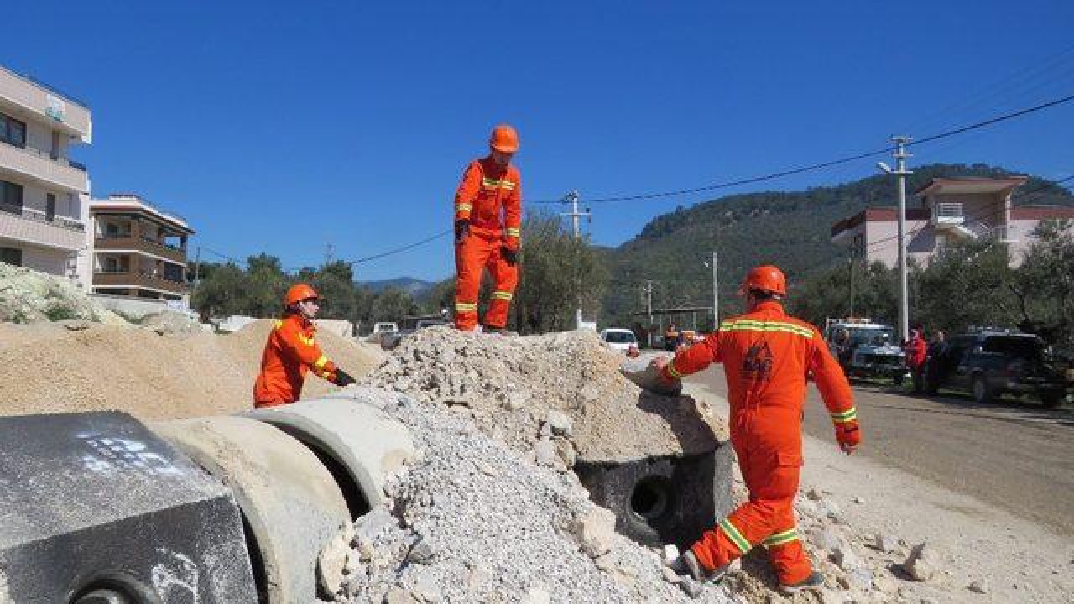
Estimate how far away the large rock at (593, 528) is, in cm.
370.5
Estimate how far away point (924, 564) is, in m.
5.316
